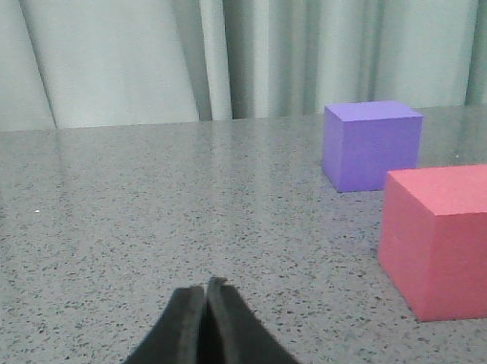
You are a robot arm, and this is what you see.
| more distant of the pinkish-red cube near (443, 250) / the purple cube near (370, 139) | The purple cube |
| the purple cube near (370, 139) measured width | 7.8 cm |
| true distance the pinkish-red cube near (443, 250) to the purple cube near (370, 139) | 16.6 cm |
